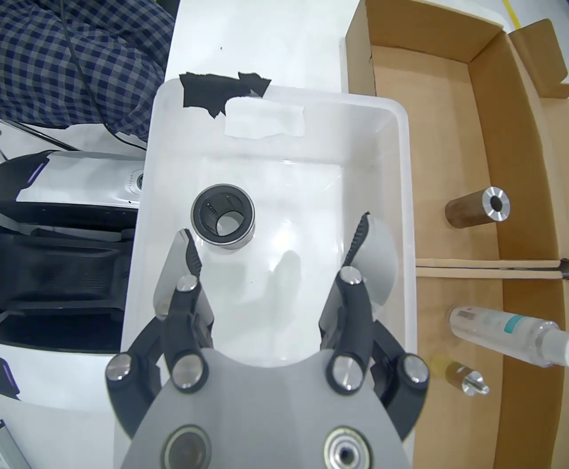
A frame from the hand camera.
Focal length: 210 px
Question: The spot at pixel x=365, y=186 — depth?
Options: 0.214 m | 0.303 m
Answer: 0.214 m

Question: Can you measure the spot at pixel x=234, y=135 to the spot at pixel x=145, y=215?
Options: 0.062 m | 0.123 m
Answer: 0.123 m

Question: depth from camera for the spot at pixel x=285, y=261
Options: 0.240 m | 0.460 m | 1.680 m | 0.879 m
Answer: 0.240 m

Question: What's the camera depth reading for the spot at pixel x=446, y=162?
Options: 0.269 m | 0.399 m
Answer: 0.269 m

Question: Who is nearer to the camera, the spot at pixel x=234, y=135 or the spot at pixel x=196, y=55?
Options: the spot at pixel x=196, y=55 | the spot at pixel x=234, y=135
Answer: the spot at pixel x=234, y=135

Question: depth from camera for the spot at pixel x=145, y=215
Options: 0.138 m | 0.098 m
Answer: 0.138 m

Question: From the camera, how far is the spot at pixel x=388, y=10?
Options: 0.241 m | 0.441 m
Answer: 0.241 m

